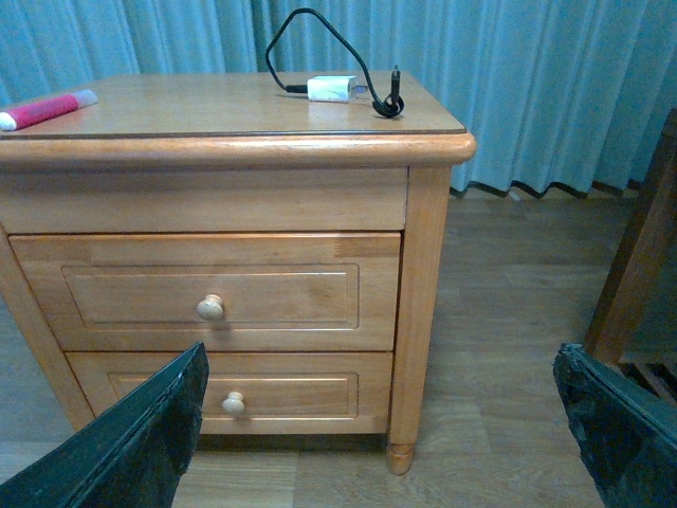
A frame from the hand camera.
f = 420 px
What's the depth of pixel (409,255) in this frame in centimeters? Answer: 40.0
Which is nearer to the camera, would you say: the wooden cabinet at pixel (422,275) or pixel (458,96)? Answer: wooden cabinet at pixel (422,275)
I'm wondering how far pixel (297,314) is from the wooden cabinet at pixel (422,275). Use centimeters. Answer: 13.3
